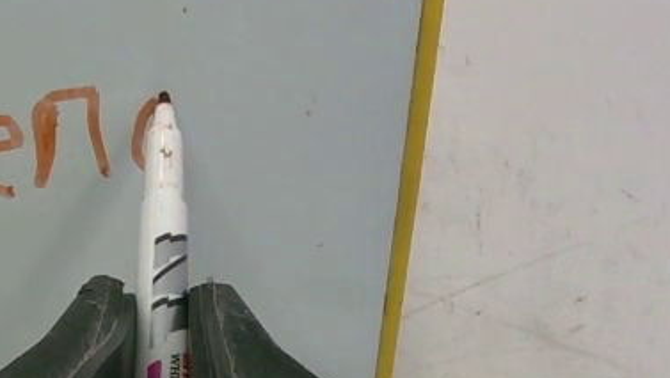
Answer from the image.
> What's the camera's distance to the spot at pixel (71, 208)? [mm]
The depth is 178 mm.
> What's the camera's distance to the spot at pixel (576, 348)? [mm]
The depth is 350 mm.
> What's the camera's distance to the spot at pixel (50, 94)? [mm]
The depth is 163 mm.
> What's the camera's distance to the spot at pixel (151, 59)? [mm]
The depth is 171 mm.
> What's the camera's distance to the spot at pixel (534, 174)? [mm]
The depth is 401 mm.
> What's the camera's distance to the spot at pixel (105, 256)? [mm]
The depth is 189 mm.
